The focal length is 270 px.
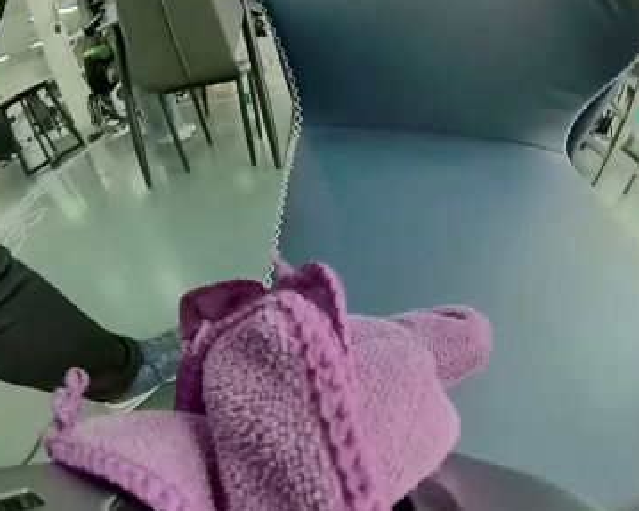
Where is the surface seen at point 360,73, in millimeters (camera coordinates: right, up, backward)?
(46, 195, -264)

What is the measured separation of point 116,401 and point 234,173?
40.87 inches

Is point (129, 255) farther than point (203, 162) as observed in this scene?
No

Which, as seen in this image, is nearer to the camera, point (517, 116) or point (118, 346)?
point (517, 116)

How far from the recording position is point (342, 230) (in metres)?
0.207

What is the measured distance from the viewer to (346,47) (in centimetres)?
24.3

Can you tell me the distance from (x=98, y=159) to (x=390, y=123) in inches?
89.61

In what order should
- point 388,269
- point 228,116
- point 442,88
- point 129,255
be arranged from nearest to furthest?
point 388,269 < point 442,88 < point 129,255 < point 228,116

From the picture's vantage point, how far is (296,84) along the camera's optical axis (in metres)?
0.276

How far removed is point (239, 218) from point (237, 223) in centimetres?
3.2

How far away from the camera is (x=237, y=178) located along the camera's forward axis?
1.147 meters

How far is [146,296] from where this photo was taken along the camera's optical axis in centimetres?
68.2

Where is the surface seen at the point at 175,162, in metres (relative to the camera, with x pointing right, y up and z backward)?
(-0.779, 0.528, -1.332)

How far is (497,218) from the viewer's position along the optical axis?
0.211 meters

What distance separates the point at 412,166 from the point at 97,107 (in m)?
3.852

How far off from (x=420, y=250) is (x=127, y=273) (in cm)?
90.0

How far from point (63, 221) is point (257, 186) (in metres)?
1.060

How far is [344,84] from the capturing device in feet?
0.897

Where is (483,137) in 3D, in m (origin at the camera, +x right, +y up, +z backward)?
(0.205, 0.150, -0.304)

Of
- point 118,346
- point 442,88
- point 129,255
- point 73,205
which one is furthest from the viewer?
point 73,205

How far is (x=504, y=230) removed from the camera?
0.665ft

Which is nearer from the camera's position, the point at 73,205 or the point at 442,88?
the point at 442,88

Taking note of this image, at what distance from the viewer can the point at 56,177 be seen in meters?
1.558
